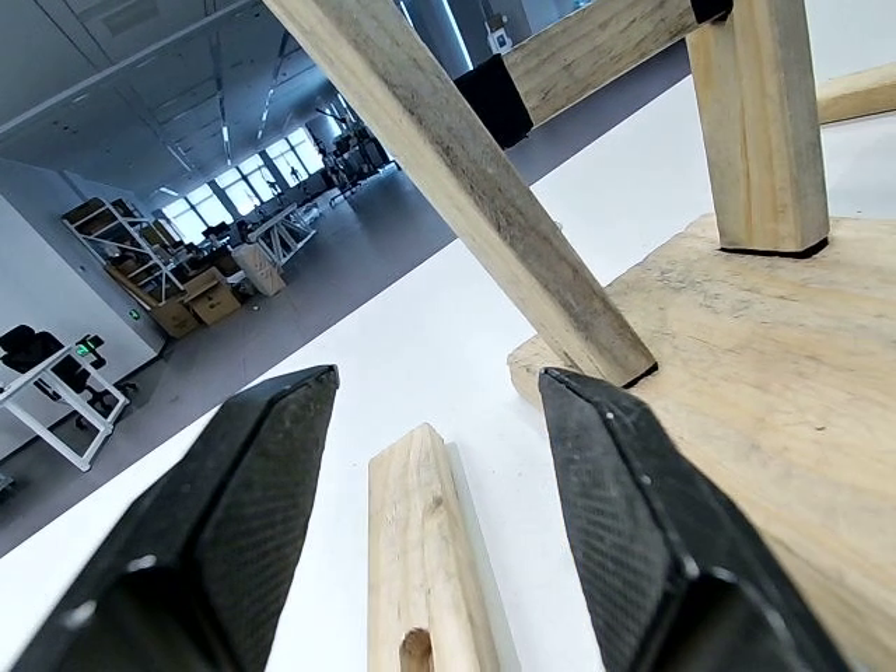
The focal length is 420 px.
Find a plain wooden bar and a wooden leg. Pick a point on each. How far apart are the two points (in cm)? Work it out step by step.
Plain wooden bar: at (860, 94), depth ≈ 26.9 cm
Wooden leg: at (751, 62), depth ≈ 14.5 cm
Gap across the image ≈ 17.7 cm
Depth gap = 26.9 - 14.5 = 12.4 cm
Distance = √(gap across the image² + depth gap²) = √(17.7² + 12.4²) = 21.6 cm
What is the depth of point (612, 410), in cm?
7.0
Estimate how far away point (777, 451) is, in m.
0.119
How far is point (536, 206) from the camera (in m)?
0.136
